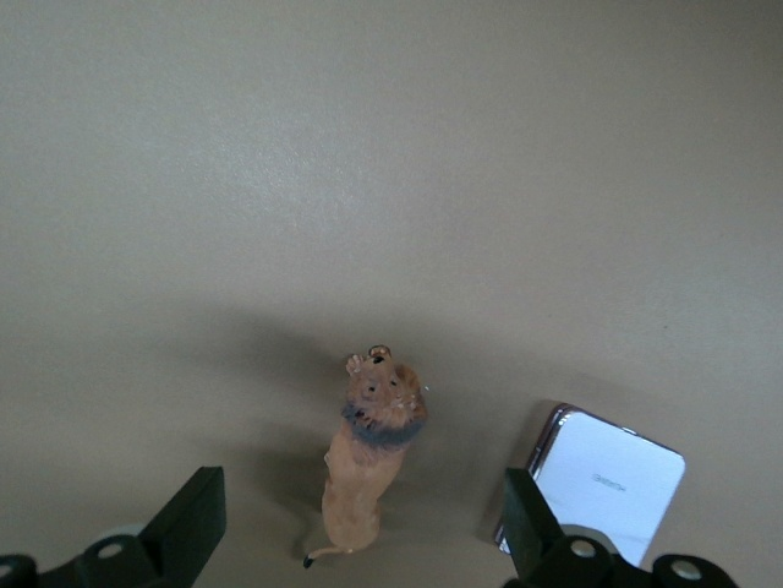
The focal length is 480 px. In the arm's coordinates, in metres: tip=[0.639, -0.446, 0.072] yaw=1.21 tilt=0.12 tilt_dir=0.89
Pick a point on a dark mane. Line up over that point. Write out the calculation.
Dark mane: at (389, 435)
Where the gripper would land: (362, 448)
Error right in the picture ≈ 0.011 m
Error up in the picture ≈ 0.008 m
Picture right, in the arm's axes = (cos(yaw), sin(yaw)) = (cos(1.21), sin(1.21)) = (0.353, 0.936)
Picture up, in the arm's axes = (-sin(yaw), cos(yaw)) = (-0.936, 0.353)
Move = error right × picture right + error up × picture up = 0.011 × (0.353, 0.936) + 0.008 × (-0.936, 0.353) = (-0.004, 0.013) m
New position = tip + move = (0.639, -0.446) + (-0.004, 0.013) = (0.635, -0.433) m
Length of the move = √((-0.004)² + 0.013²) = 0.014 m
Already lined up (within 0.02 m)? 0.014 < 0.02, so yes
